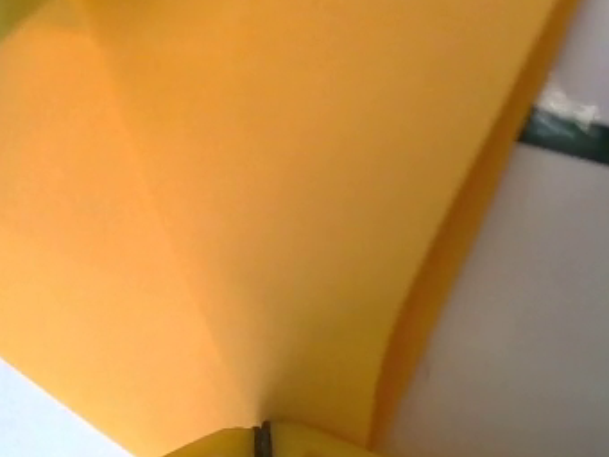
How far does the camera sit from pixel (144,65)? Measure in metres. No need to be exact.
0.09 m
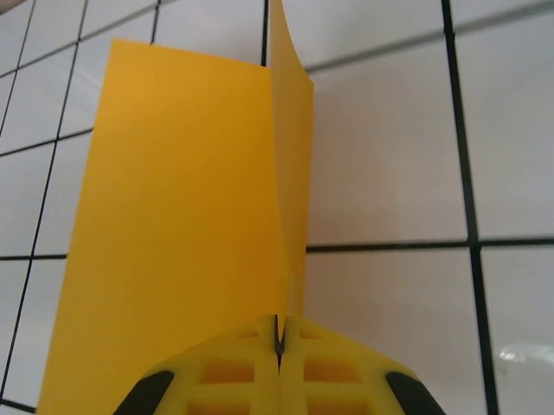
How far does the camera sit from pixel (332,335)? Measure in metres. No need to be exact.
0.08 m
